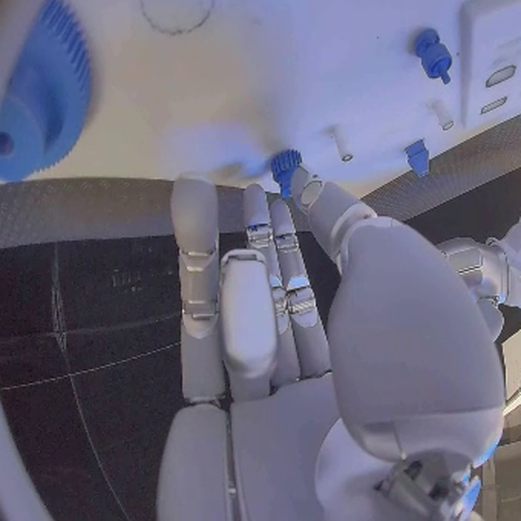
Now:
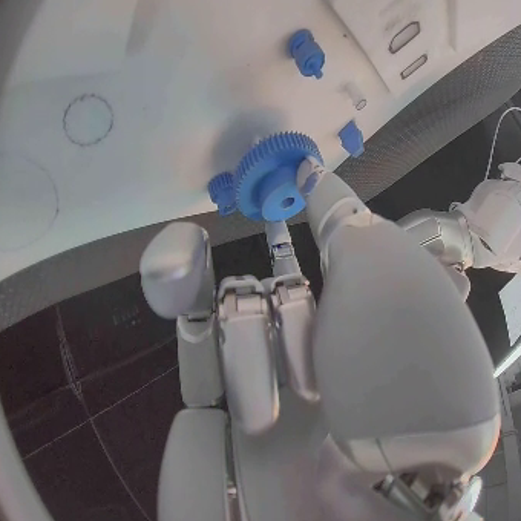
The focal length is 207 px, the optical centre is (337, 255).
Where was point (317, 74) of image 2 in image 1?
[444, 77]
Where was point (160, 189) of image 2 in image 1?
[222, 141]
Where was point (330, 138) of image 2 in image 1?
[395, 152]
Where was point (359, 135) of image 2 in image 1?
[426, 155]
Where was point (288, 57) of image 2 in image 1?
[411, 54]
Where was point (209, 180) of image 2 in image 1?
[277, 152]
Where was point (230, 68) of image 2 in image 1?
[360, 31]
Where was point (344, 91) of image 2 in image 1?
[431, 108]
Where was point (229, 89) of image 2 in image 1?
[347, 55]
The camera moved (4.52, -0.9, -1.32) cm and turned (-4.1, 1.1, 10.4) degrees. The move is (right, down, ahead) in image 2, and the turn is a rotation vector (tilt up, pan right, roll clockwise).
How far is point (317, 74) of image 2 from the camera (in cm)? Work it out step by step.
In image 1: (444, 77)
Lens distortion: too large to triangulate
Depth ≈ 8.6 cm
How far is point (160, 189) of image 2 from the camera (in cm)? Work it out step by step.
In image 1: (222, 141)
Lens distortion: too large to triangulate
Depth ≈ 10.5 cm
